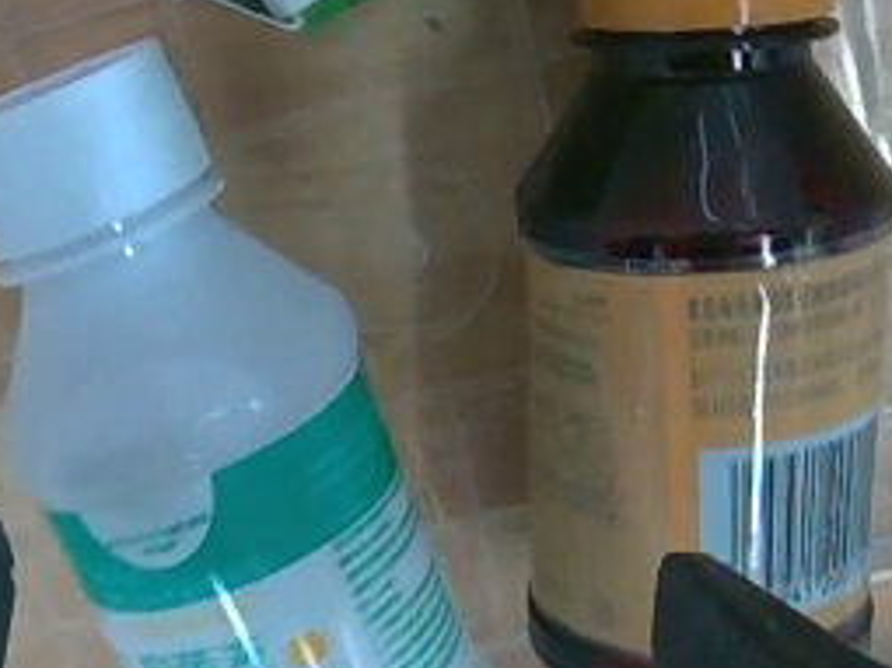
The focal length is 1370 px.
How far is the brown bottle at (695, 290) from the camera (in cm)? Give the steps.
True size: about 4.2 cm
Edge pixels: (528, 295), (888, 285)
Size in pixels = sqrt((888 - 528)^2 + (295 - 285)^2) = 360 px
Depth = focal length * true size / size in pixels = 1370 * 4.2 / 360 = 16.0 cm
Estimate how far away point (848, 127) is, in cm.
15.7
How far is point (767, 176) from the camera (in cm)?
14.9
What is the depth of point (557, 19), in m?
0.182
